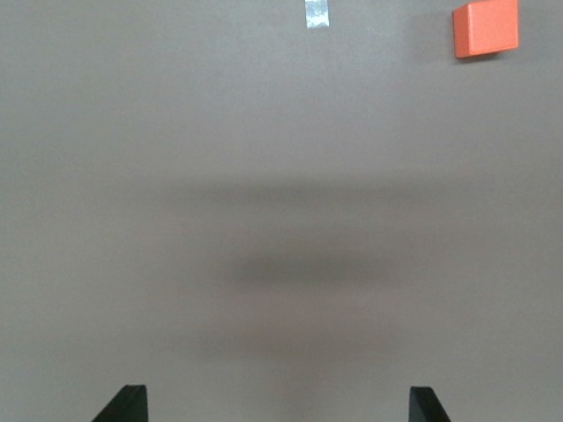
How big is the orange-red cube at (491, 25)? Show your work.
Physical span: about 6.2 cm
Edges: (454, 31), (517, 21)
Apparent span = sqrt((517 - 454)^2 + (31 - 21)^2) = 64 px
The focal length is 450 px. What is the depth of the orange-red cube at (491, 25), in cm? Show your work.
Distance = focal length * physical span / apparent span = 450 * 6.2 / 64 = 43.6 cm
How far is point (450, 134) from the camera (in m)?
0.518
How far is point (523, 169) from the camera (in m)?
0.528
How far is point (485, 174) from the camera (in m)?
0.531
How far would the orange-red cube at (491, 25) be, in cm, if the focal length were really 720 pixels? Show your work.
Distance = focal length * physical span / apparent span = 720 * 6.2 / 64 = 69.8 cm
